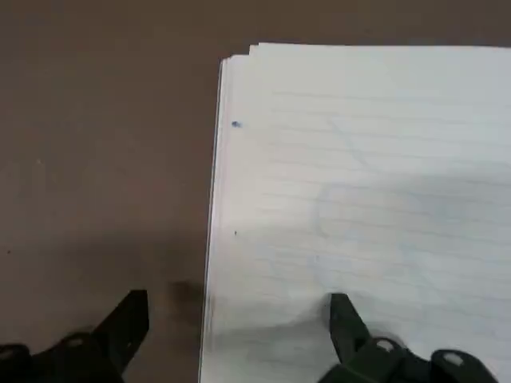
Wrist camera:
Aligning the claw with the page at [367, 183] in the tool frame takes 59 millimeters right and 58 millimeters up.
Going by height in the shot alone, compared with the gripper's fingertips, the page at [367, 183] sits higher.
